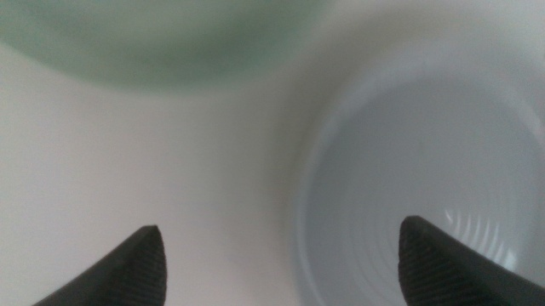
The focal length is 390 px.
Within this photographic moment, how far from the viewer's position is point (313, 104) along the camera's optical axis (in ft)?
0.646

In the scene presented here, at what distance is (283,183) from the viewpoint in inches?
7.59

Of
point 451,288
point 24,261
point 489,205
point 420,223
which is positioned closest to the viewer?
point 451,288

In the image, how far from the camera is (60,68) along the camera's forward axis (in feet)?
0.540

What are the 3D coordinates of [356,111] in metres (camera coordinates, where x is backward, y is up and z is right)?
(-0.202, 0.022, 0.044)

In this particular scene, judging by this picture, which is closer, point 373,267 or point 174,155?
point 174,155

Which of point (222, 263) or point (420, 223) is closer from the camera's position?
point (420, 223)

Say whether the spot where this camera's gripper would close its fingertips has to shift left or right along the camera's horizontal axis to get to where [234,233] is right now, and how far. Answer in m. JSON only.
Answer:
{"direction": "left", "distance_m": 0.022}

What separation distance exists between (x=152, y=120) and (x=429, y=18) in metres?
0.158

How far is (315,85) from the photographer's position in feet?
0.647

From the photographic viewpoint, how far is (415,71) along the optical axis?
21.2 cm

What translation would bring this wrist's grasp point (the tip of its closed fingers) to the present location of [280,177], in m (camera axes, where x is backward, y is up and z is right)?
(-0.073, 0.019, 0.000)

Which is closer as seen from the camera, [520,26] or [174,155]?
[174,155]

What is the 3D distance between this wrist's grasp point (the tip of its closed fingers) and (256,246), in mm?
74

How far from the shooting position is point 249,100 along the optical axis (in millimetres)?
188

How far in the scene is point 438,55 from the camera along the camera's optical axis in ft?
0.708

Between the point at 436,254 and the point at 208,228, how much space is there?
0.115m

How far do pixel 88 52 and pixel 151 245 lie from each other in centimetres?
10.2

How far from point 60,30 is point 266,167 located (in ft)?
0.355

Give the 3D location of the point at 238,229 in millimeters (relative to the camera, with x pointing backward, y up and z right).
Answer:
(-189, -38, -16)

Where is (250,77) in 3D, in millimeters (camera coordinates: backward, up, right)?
(-188, 37, -10)

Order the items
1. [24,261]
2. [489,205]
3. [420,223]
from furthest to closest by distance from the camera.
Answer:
[489,205] > [24,261] > [420,223]

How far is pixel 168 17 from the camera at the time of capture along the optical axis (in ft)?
0.584

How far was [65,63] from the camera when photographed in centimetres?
16.5

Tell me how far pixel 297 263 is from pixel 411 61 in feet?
0.408

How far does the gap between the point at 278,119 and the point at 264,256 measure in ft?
0.226

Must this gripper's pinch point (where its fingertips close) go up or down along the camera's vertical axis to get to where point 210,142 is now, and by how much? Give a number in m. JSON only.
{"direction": "up", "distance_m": 0.036}
